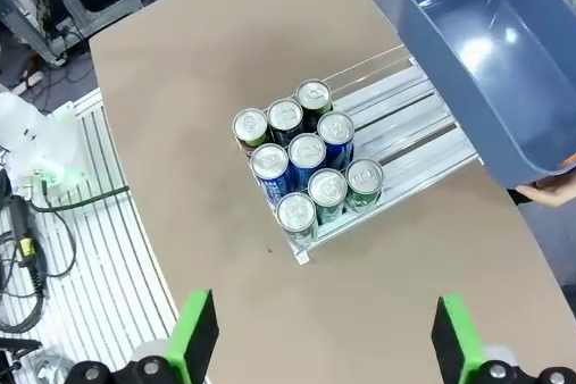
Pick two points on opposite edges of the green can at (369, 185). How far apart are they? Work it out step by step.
Real size: about 4.5 cm
Edge pixels: (348, 185), (382, 185)
Size in pixels = 382 - 348 = 34 px
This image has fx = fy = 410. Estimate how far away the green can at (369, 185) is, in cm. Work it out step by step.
Distance from the camera = focal length * real size / size in pixels = 410 * 4.5 / 34 = 54.3 cm
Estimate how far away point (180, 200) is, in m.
0.686
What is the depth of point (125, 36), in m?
0.795
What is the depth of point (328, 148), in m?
0.573
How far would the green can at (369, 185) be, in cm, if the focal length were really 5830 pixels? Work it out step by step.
Distance from the camera = focal length * real size / size in pixels = 5830 * 4.5 / 34 = 771.6 cm
